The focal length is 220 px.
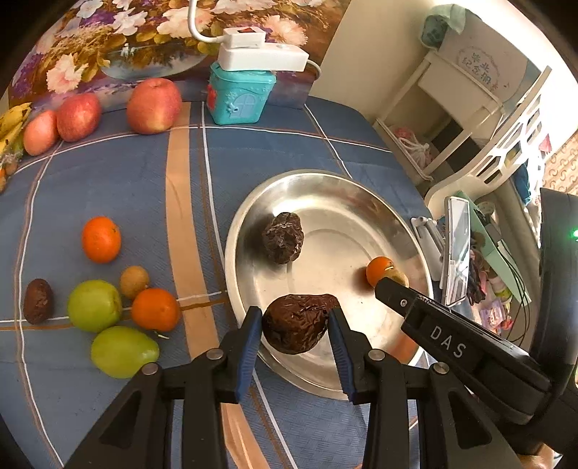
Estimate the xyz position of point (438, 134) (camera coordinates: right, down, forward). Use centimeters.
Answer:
(52.0, -42.3, 57.8)

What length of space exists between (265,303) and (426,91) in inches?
22.03

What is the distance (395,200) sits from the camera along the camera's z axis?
1.075ft

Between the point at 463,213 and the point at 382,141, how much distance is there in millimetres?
260

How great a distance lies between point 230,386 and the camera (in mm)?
62

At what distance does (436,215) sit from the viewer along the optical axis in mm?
387

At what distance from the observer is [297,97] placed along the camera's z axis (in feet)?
1.076

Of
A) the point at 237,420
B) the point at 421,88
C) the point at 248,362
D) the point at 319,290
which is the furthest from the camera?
the point at 421,88

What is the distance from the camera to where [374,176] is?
333 mm

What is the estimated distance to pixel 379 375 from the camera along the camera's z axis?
6.4 cm

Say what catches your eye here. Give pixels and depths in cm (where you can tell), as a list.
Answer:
- steel dish [361, 188]: 25.1 cm
- small orange [376, 270]: 21.6 cm
- dark wrinkled date [283, 236]: 18.2 cm
- teal box [240, 95]: 22.6 cm
- tan longan [397, 277]

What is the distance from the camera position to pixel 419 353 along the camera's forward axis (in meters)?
0.180

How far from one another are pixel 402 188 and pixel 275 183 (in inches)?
10.64

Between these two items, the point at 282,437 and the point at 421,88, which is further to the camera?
the point at 421,88

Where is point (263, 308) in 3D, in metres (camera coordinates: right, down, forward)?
(-0.023, 0.045, 0.179)

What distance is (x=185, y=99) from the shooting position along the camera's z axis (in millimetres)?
258

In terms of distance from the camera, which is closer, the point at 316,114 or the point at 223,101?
the point at 223,101

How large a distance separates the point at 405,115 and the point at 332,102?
0.261 meters
